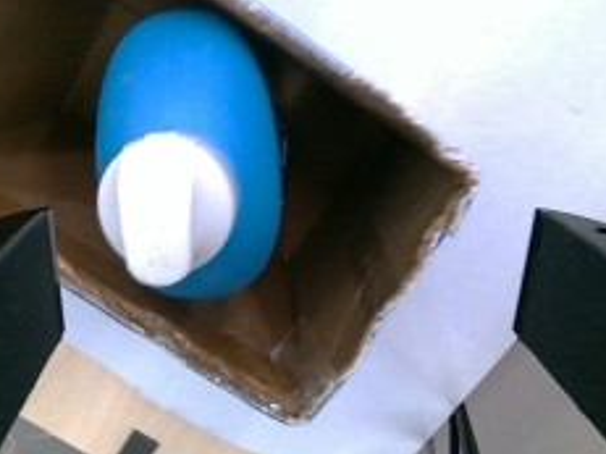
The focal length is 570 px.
From this photo, how wide is the white cap @ (190,158) (mm)? Answer: ~32 mm
